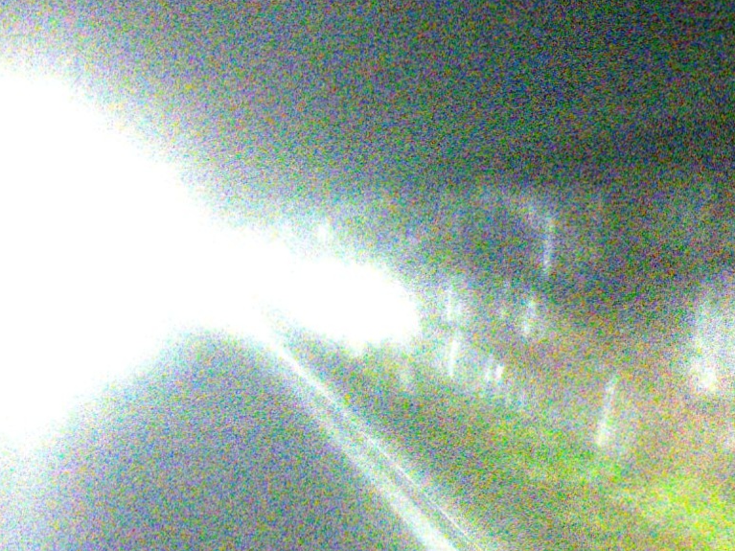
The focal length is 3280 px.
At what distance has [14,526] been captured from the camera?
16.8 metres

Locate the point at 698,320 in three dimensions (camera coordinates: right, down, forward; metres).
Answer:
(1.73, 0.23, 17.31)

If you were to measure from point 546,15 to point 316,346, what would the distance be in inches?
1082

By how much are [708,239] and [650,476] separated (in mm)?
1297

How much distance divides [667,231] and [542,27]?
43175mm

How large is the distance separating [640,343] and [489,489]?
1.74 m

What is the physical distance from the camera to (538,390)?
2370 cm

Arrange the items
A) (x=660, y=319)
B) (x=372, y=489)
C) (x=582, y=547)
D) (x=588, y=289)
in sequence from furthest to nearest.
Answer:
(x=588, y=289)
(x=372, y=489)
(x=660, y=319)
(x=582, y=547)

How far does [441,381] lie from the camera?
29.1 metres

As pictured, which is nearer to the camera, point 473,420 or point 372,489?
point 372,489

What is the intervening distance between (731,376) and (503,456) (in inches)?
198

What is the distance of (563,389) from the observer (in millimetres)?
22226

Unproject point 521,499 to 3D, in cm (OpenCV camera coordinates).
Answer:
(83, 119, 1762)

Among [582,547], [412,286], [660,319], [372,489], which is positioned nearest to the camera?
[582,547]

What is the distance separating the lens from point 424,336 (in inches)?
1370

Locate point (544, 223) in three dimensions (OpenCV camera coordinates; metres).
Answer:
(1.36, -0.39, 25.21)

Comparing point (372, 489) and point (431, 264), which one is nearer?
point (372, 489)

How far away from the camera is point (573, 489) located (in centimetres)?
1786

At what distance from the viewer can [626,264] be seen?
20.2 m

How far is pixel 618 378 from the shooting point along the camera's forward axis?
1986 cm

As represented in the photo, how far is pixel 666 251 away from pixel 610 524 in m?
2.96

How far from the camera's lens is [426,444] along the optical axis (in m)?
22.4
